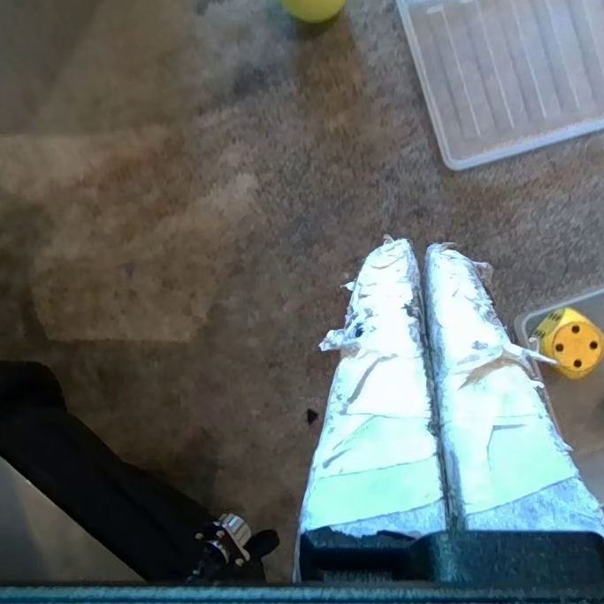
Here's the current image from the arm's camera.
A tool is carried from the yellow die at (569,337) straight over to the tennis ball at (310,5). Does it head left or right in the picture?
(A) left
(B) right
=> (A) left
Suppose the tennis ball at (310,5) was accidentally set down in the yellow die at (569,337)'s spot. To return it, should it go left or right in this view?
(A) right
(B) left
=> (B) left
